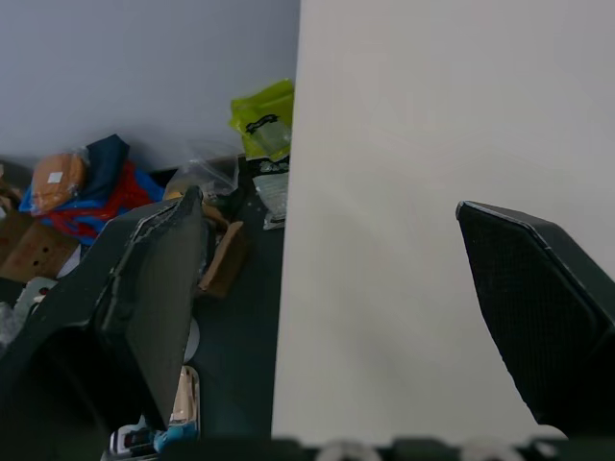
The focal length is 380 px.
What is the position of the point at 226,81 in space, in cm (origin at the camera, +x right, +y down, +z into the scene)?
(-17.4, -32.3, 81.8)

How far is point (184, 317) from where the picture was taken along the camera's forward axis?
81mm

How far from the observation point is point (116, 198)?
0.956m

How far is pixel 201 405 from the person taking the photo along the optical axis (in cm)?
83.3

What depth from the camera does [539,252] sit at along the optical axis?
6.8 cm

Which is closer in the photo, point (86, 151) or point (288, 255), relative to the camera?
point (288, 255)

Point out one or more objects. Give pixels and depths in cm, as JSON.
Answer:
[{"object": "yellow-green bag", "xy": [261, 117], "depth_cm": 84.5}]

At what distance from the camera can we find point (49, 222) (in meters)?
1.034

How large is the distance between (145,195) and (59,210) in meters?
0.214

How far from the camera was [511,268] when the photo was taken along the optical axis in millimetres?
76

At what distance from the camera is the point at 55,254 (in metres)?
1.139

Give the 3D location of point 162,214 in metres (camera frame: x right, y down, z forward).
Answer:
(-0.030, -0.003, 0.078)

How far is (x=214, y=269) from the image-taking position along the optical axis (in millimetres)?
907

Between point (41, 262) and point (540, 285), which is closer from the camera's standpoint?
point (540, 285)

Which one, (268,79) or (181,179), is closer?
(268,79)

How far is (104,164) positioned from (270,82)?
1.533 feet

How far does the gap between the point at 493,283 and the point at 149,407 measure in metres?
0.073

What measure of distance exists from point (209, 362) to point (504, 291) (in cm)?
88.1
